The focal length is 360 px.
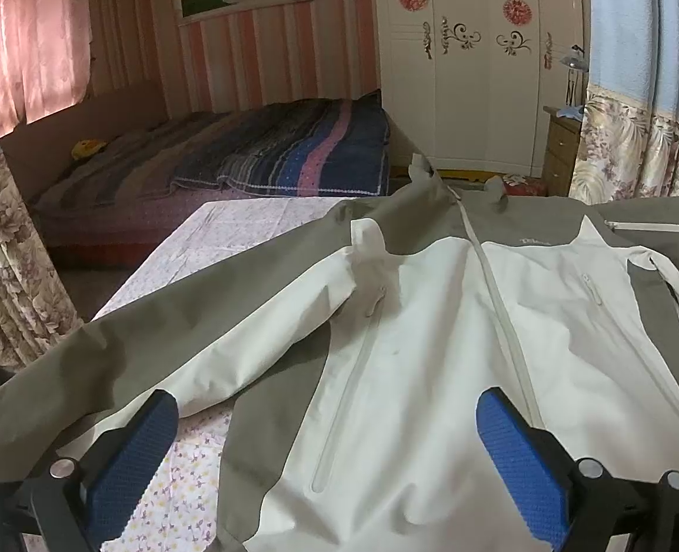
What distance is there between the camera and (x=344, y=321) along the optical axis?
0.372m

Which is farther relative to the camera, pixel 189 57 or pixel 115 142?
pixel 189 57

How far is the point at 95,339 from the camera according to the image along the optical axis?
303 millimetres

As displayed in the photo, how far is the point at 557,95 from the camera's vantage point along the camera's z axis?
2.140 m

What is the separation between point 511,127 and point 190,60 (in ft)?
9.610

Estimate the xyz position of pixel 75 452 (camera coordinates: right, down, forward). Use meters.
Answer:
(-0.224, 0.148, 0.222)

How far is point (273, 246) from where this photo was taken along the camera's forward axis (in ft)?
1.555

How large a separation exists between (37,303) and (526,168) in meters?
3.130

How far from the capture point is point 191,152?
5.802ft

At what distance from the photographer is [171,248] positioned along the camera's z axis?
1.757 ft

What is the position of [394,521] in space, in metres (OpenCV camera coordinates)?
(0.031, 0.131, 0.162)

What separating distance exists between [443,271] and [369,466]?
235mm

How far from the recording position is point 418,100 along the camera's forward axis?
2.398m

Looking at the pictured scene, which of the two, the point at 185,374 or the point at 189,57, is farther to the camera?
the point at 189,57

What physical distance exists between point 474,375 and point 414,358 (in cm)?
5.1

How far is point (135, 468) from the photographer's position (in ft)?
0.235

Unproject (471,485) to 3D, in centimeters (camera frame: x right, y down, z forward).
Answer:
(7.9, 12.2, 17.8)

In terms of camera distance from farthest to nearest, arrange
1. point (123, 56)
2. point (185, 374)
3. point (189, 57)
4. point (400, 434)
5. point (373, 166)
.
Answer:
point (189, 57), point (123, 56), point (373, 166), point (185, 374), point (400, 434)

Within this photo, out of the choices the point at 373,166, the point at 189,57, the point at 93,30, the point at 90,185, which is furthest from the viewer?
the point at 189,57

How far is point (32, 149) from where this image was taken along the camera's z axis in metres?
1.680

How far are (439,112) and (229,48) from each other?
6.556 feet

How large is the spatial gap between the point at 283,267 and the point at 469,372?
0.256m

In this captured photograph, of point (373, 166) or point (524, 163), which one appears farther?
point (524, 163)
